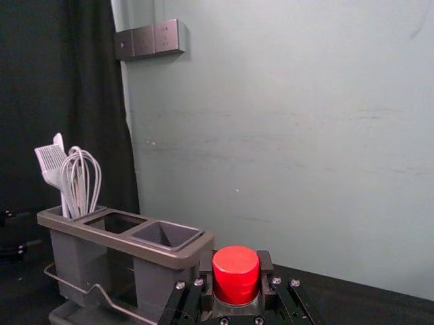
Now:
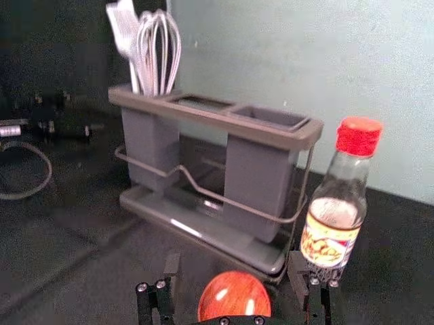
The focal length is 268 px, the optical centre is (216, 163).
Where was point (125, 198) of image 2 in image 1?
[54, 317]
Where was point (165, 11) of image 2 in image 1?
[124, 118]
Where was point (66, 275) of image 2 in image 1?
out of view
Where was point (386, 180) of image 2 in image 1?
[342, 255]
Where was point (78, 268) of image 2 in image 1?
out of view
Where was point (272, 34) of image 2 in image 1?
[217, 132]
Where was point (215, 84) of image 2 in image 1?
[173, 176]
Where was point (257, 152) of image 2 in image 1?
[156, 269]
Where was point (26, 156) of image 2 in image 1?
out of view
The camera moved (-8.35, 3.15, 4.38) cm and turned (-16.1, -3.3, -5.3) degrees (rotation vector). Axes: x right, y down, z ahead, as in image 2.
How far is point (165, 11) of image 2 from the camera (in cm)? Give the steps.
Same point in image 1: (124, 118)
Lens distortion: small
With the camera's turn undone = (124, 118) rotated by (16.1, 3.3, 5.3) degrees = (142, 28)
Shift in x = 142 - 165 = -23 px
Pixels from centre = 142 - 216 = -74 px
Depth = (focal length · move right - pixels from centre · move ahead) / shift = (268 · (-8.35) - (-74) · 4.38) / (-23) = (-2237.8 - (-324.12)) / (-23) = -1913.68 / (-23) = 83.2 cm
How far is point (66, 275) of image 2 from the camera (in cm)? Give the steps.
Same point in image 1: out of view, so can't triangulate
Depth ≈ 27.4 cm
